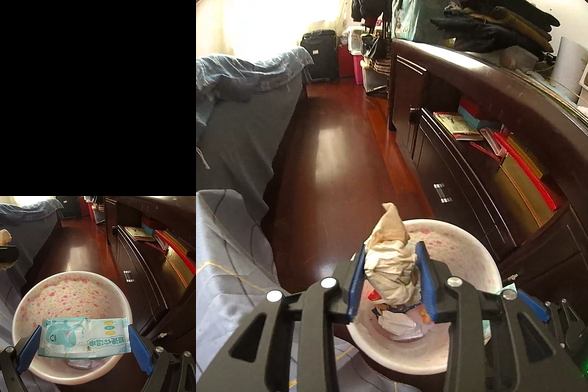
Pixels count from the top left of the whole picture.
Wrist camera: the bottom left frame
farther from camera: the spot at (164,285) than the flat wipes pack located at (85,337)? yes
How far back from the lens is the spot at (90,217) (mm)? around 2015 mm
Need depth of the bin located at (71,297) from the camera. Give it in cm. around 29.7 cm
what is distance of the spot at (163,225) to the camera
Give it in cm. around 44.6 cm
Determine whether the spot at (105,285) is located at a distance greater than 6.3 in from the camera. yes
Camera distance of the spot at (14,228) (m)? around 0.494 m
